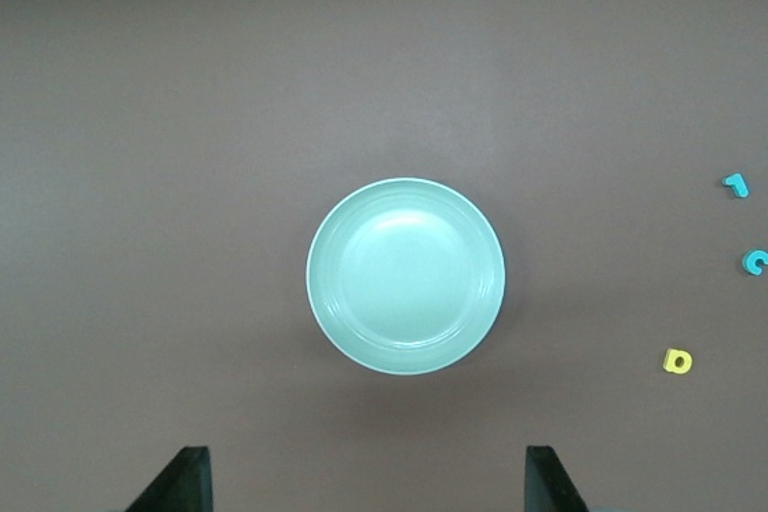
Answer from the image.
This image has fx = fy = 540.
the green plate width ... 20 cm.
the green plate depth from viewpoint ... 54 cm.
